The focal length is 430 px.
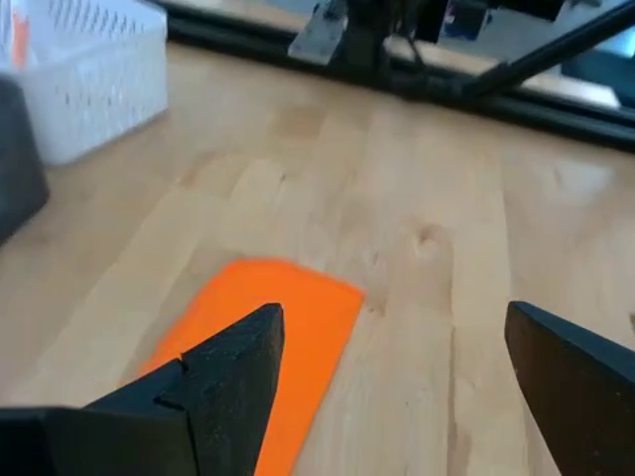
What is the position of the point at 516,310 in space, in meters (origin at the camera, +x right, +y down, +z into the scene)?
(0.048, 0.017, 0.099)

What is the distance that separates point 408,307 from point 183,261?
15.9cm

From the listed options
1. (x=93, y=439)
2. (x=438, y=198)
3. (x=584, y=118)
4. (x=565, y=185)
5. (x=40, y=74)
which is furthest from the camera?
(x=584, y=118)

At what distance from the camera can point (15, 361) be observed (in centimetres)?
24.7

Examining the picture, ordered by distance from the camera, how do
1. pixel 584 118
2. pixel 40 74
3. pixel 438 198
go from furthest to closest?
pixel 584 118
pixel 438 198
pixel 40 74

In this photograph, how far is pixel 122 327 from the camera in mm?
266

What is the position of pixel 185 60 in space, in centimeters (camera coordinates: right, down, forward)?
(-14.8, -20.2, 50.0)

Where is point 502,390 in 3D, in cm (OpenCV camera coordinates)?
(11.6, 9.6, 25.8)

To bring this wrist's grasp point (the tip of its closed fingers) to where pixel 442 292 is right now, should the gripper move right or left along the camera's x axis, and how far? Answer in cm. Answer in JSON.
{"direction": "right", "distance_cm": 7.3}

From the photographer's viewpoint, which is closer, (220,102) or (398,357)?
(398,357)

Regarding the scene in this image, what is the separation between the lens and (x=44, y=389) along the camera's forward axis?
9.36 inches

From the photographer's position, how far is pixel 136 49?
35.3 centimetres

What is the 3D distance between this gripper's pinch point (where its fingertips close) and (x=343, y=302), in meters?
0.185

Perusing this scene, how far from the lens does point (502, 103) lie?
478 mm

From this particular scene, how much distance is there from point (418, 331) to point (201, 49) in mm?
425

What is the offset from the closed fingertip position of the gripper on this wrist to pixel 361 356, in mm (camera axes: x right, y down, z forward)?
(9, 54, 158)

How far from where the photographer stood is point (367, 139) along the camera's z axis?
1.411ft

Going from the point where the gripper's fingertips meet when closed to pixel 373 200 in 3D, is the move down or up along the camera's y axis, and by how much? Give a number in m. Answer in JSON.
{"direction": "up", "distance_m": 0.053}

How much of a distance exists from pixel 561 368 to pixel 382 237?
0.860 ft

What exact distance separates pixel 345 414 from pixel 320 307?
72 millimetres

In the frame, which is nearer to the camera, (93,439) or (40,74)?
(93,439)

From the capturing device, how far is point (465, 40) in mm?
2813

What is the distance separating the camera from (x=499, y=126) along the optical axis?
1.571 ft

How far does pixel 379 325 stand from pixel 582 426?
8.32 inches

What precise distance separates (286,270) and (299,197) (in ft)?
0.263

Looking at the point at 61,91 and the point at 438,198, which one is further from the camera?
the point at 438,198

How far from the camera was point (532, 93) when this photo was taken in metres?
0.499
